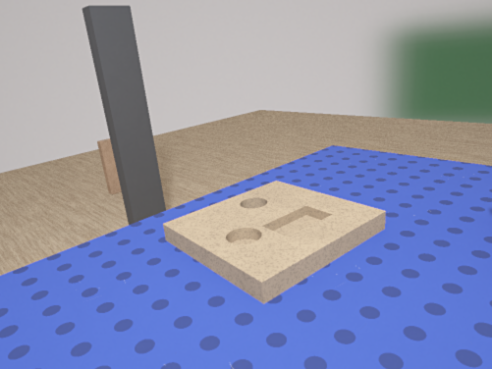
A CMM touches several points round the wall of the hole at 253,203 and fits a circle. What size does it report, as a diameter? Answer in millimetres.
34
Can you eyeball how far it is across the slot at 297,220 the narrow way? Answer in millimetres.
38
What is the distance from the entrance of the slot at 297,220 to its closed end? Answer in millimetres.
12
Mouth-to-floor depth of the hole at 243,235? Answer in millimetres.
13
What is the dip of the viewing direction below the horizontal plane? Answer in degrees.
19
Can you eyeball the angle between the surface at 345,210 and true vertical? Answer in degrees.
90
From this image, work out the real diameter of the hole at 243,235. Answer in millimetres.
37
